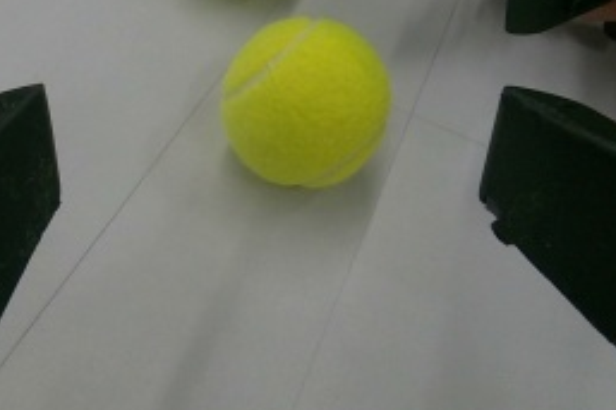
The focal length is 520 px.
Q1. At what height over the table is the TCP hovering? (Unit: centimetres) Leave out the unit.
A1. 10.1

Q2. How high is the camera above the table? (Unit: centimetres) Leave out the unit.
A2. 18.3

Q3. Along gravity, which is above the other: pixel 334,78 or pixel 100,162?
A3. pixel 334,78

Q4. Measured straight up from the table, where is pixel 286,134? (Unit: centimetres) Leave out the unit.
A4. 4.5

